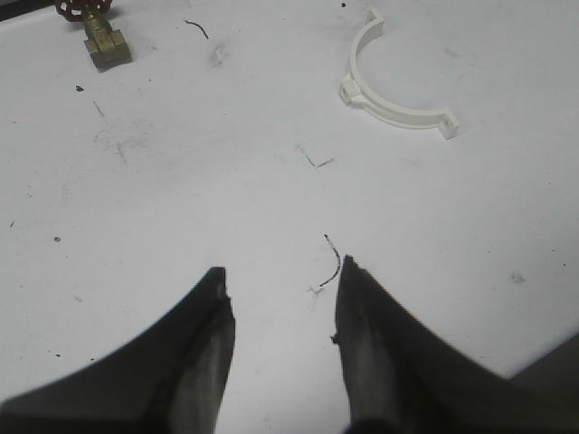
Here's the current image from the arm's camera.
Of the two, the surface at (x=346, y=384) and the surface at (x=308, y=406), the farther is the surface at (x=308, y=406).
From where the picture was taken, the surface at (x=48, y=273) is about 0.328 metres away.
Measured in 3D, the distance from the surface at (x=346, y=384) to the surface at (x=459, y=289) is 0.249 metres.
